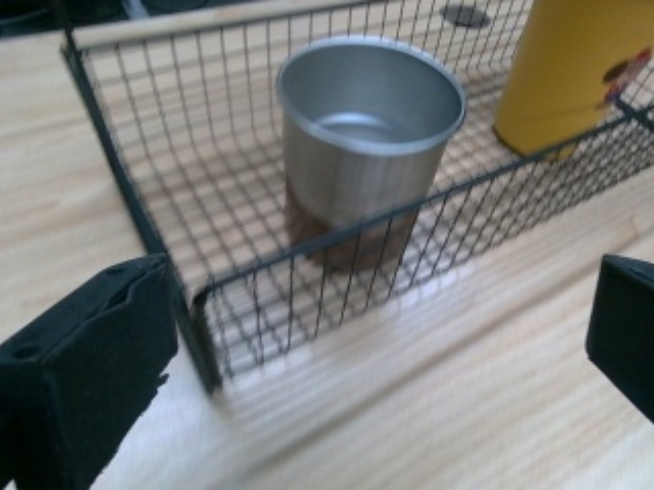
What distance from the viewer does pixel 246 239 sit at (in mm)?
234

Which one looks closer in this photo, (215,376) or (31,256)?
(215,376)

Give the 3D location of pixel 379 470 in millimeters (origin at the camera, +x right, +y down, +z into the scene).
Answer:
(21, 89, 174)

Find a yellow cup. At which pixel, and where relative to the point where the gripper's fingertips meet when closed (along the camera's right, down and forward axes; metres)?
[587, 70], offset (0.129, -0.102, 0.122)

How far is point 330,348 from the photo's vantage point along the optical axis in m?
0.20

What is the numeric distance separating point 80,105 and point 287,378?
0.23 meters

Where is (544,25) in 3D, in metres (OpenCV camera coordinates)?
(0.119, -0.120, 0.238)

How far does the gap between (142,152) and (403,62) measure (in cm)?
16.1

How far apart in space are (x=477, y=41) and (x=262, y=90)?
20.3 centimetres

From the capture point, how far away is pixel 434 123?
0.688 feet

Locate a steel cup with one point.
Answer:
(368,143)

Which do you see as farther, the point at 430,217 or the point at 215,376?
the point at 430,217

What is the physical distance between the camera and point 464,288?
22.8 centimetres

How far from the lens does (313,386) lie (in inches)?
7.53

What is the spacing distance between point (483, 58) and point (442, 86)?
0.679ft

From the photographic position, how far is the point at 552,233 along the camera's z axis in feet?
0.84

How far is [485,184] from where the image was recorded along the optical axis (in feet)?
0.90

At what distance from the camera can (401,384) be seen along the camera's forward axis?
0.641ft
